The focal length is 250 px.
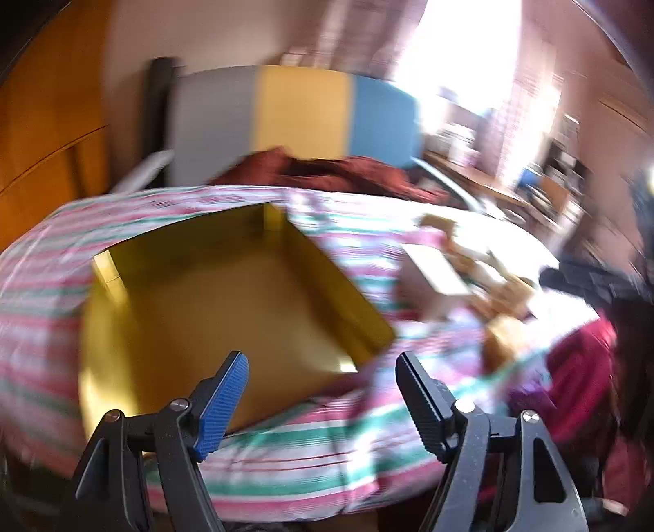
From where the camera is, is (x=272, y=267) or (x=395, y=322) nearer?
(x=395, y=322)

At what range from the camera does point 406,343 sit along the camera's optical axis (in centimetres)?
27.0

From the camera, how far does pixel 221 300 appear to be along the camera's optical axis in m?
0.284

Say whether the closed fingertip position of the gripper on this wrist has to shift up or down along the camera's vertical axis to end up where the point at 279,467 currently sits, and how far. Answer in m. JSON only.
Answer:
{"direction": "down", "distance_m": 0.110}

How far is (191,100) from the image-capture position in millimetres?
719

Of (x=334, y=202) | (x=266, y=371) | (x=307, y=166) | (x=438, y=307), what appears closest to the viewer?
(x=266, y=371)

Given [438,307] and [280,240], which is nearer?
[438,307]

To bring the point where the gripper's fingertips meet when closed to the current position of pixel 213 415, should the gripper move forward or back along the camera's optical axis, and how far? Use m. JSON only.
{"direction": "back", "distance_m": 0.057}

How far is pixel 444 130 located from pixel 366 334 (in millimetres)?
1626

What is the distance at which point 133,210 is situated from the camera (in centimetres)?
42.1

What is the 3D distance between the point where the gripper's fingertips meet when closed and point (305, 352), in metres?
0.126

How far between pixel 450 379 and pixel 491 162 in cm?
173.0

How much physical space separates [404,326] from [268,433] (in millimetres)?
194

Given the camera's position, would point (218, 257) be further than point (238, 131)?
No

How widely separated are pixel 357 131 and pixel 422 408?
3.666 feet

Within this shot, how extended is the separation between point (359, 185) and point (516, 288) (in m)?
0.488

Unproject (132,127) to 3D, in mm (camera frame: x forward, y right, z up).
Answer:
(836, -992, 829)

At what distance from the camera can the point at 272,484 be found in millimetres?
152

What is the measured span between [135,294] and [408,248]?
14.86 inches

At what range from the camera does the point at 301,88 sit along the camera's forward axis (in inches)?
31.41

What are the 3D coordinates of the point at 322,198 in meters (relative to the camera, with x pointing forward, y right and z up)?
(0.527, 0.001, 0.191)

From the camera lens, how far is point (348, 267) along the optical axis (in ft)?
1.175

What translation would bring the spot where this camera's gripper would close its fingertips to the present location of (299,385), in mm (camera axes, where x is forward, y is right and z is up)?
(93, -21, -58)

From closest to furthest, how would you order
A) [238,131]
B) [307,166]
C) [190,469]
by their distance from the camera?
[190,469], [307,166], [238,131]

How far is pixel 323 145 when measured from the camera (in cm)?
94.3

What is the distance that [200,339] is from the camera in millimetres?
241

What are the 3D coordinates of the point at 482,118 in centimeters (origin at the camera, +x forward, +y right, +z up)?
(116.3, 109.1, 113.5)
